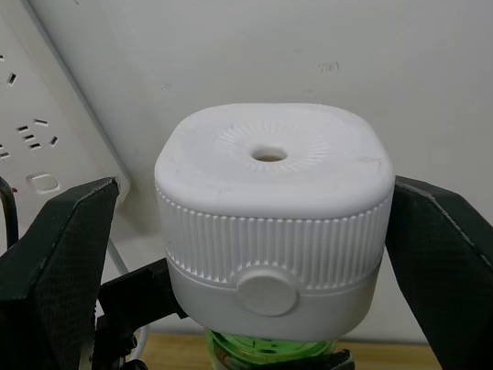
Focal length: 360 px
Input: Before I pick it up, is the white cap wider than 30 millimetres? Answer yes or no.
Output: Yes.
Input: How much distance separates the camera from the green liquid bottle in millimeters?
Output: 97
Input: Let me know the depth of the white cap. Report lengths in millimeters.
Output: 71
